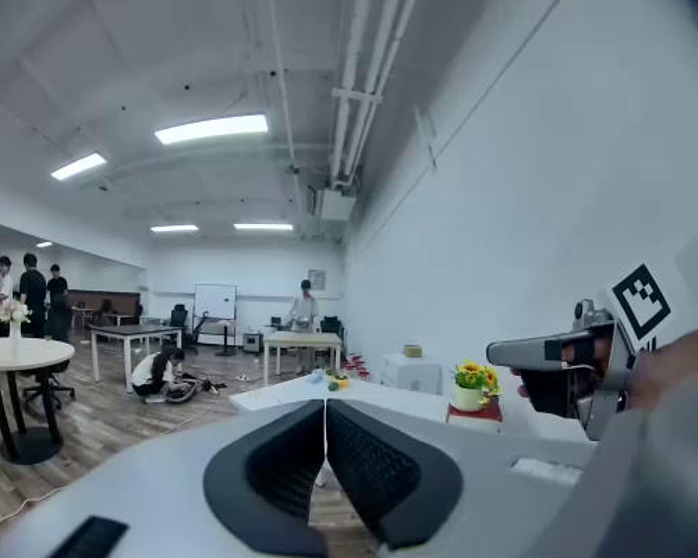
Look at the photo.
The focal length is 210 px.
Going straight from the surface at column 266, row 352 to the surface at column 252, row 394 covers 6.1 ft.
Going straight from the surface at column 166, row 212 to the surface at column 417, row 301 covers 20.2 ft.
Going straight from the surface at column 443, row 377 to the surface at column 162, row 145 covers 15.5 ft.
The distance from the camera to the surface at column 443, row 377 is 3.8 ft.
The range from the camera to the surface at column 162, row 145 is 7.7 ft.
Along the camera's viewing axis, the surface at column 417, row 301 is 5.3 ft out.
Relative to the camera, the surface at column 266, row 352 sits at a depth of 8.2 ft.
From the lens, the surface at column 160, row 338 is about 13.6 ft away.
